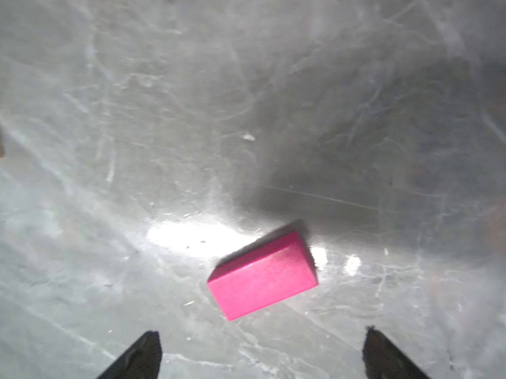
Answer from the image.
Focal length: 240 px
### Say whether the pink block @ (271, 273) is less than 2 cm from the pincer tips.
no

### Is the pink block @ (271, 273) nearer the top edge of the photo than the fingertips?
yes

